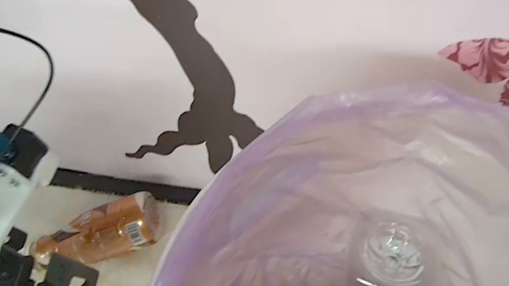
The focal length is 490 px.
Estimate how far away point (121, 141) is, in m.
0.646
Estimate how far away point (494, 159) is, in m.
0.280
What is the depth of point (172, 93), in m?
0.570
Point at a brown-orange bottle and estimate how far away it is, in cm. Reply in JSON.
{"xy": [110, 230], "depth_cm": 53.7}
